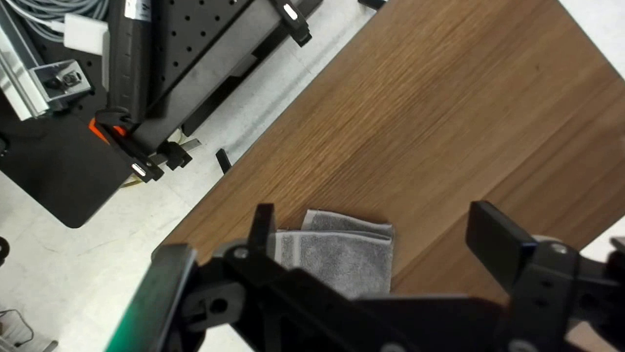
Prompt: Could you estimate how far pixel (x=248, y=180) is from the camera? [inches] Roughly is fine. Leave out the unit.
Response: 20

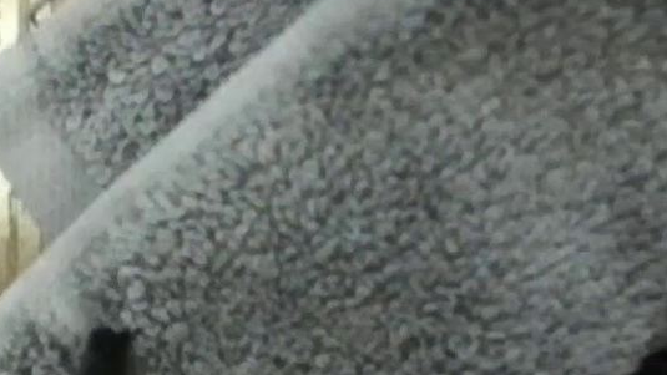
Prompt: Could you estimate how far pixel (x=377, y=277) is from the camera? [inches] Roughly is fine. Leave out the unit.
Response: 6

